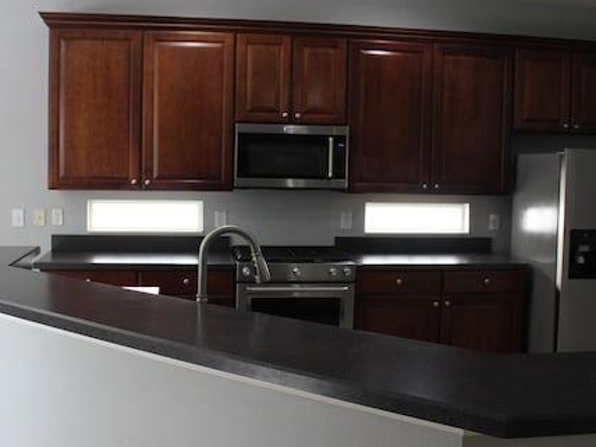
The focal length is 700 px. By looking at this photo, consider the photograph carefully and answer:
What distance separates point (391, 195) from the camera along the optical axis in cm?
493

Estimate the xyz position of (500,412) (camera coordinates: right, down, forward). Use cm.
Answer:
(32, 30, 111)

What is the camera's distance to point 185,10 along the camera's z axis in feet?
15.2

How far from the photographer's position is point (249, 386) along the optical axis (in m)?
1.56

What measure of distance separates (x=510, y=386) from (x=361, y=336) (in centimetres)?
41

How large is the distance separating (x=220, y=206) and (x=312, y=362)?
3.47 metres

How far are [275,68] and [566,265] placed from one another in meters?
2.16

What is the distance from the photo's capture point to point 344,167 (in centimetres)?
449

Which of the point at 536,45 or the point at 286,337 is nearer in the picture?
the point at 286,337

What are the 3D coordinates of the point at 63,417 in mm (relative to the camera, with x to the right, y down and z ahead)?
(-670, 552, 2003)

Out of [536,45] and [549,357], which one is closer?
[549,357]

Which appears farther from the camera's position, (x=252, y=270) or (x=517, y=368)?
(x=252, y=270)

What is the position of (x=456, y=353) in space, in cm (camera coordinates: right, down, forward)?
(33, 27, 147)

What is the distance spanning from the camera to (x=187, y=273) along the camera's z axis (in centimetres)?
413

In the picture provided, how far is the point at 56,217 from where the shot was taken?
4602 millimetres

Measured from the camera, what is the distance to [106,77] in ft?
14.0

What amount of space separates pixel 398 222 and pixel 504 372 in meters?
3.70

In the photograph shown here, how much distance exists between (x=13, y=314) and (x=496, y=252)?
3.86 m

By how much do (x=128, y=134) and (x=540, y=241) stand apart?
8.86ft

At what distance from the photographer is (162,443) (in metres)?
1.75

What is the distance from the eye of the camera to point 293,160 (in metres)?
4.45
